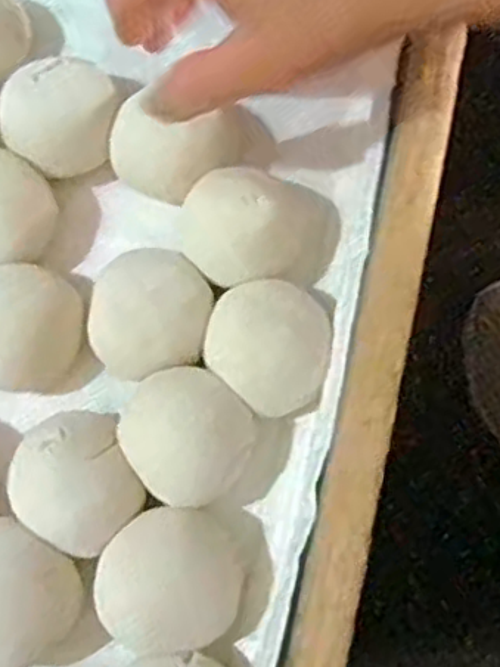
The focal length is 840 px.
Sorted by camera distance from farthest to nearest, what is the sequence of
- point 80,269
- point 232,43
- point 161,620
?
point 80,269 → point 161,620 → point 232,43

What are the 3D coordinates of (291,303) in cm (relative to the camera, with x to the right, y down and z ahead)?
(1.7, -1.3, 35.1)

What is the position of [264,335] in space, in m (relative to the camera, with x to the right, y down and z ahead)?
(0.006, 0.001, 0.343)

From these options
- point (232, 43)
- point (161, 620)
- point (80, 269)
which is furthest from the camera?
point (80, 269)

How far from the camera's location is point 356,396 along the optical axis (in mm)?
328

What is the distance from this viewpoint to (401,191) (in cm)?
34.0

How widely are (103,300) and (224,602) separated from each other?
132 millimetres

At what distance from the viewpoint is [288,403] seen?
34.7cm

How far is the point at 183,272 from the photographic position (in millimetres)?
363

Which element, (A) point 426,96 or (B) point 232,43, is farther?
(A) point 426,96

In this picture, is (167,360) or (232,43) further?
(167,360)

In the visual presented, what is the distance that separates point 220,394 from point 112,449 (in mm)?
49

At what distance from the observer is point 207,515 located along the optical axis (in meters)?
0.352

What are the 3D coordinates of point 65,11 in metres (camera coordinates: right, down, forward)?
(-0.093, -0.163, 0.409)

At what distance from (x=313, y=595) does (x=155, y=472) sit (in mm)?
75

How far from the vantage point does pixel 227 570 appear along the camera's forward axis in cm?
34.7

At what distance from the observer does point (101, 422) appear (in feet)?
1.142

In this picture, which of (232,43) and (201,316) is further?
(201,316)

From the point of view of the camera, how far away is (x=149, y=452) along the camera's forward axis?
0.337 metres

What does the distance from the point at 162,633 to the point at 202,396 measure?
9.1 centimetres

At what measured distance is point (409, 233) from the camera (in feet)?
1.100

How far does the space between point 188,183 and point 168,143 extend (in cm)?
2.0

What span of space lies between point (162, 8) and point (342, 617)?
0.749 ft
